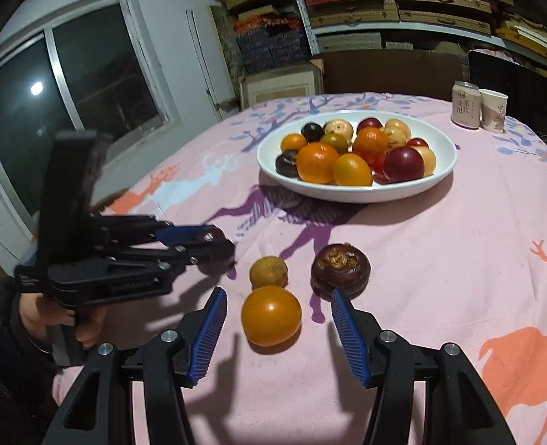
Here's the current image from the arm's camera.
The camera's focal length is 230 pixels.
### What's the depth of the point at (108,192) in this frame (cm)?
Approximately 103.7 cm.

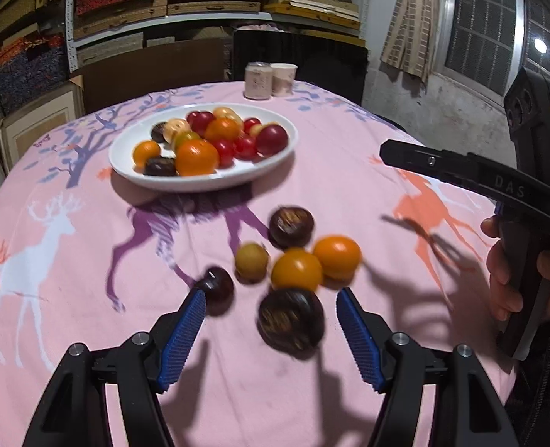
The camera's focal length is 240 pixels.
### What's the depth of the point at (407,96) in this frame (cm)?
Approximately 126.9 cm.

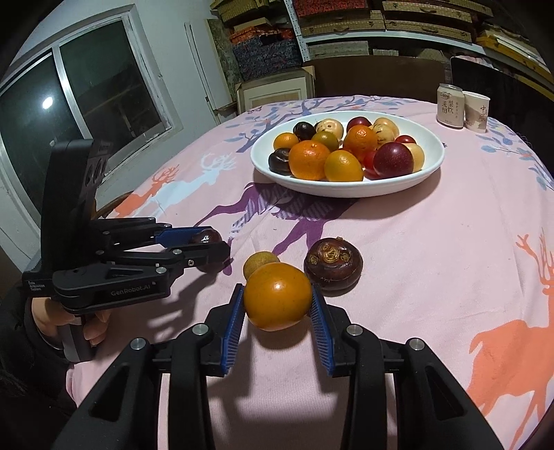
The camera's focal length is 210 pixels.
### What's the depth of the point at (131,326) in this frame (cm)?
Approximately 16.0 cm.

